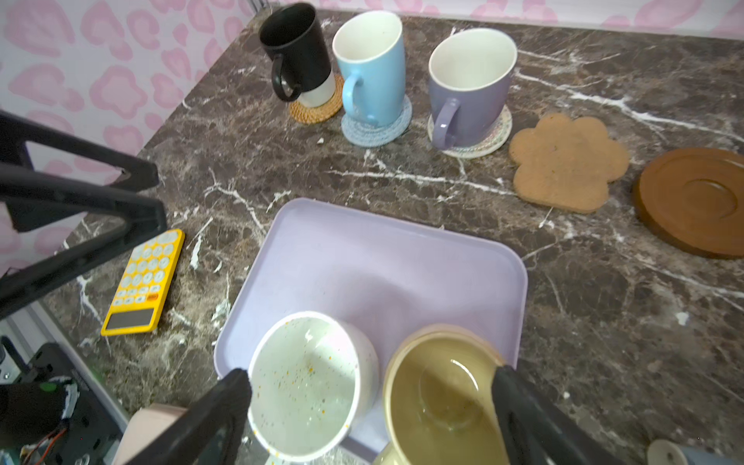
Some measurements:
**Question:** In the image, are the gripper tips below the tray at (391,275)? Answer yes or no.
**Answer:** Yes.

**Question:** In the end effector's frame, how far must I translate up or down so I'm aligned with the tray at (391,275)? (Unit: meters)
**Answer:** In gripper coordinates, the vertical correction needed to align with the tray at (391,275) is 0.089 m down.

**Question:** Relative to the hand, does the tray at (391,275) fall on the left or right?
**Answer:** From what I can see, right.

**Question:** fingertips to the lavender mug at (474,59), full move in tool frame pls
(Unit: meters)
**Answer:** Using the gripper's own axes, the move from the fingertips to the lavender mug at (474,59) is 0.128 m right, 0.120 m up and 0.298 m forward.

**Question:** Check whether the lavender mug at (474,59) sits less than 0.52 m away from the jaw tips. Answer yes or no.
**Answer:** yes

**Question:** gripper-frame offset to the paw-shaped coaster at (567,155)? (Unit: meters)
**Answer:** The gripper should go 0.230 m right, 0.026 m up and 0.240 m forward.

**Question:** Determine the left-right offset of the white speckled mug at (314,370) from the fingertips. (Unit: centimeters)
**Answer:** About 5.6 cm left.

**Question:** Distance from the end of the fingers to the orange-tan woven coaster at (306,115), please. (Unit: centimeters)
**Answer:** Around 42.3 cm, I'd say.

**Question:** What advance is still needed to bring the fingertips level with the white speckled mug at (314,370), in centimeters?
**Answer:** About 12.4 cm, forward only.

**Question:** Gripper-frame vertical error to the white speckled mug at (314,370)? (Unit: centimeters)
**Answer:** It's 16.0 cm down in the gripper's frame.

